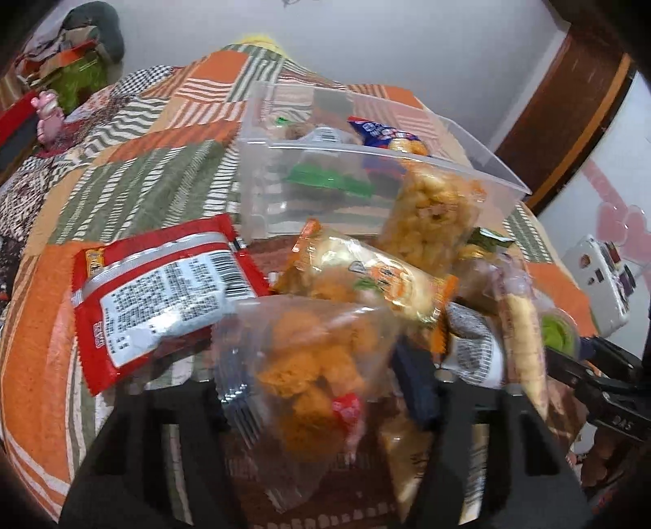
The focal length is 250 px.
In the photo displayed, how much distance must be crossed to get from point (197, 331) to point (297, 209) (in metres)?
0.09

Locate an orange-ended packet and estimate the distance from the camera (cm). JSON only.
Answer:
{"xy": [378, 277], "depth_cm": 12.9}

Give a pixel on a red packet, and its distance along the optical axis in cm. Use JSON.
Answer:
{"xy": [162, 285], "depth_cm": 10.3}

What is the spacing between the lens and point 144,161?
18.9cm

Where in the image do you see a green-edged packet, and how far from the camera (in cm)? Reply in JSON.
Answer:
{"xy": [329, 179], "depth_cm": 13.9}

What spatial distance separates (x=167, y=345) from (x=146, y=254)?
0.169ft

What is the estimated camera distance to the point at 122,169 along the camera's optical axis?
0.18 m

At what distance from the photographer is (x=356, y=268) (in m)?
0.13

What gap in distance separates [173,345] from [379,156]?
145mm

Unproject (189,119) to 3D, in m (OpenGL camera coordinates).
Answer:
(-0.249, 0.262, -0.351)

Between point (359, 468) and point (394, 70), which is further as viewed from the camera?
point (394, 70)

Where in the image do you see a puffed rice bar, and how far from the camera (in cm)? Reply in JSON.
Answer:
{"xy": [431, 216], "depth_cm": 12.9}

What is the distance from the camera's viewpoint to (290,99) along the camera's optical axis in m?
0.22

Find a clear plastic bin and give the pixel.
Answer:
(378,191)

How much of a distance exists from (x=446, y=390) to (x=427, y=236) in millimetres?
92

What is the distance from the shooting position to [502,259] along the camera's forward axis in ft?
0.39

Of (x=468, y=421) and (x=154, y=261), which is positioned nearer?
(x=468, y=421)

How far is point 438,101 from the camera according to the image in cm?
144.6

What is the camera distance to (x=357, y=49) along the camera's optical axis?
3.589ft

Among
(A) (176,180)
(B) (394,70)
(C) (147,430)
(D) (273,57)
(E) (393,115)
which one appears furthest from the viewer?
(B) (394,70)

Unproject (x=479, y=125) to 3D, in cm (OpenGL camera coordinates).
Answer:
(133.4, 120.3, -163.7)

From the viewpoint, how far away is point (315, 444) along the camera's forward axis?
0.07m

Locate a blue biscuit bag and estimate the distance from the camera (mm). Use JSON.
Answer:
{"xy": [386, 134], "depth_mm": 219}
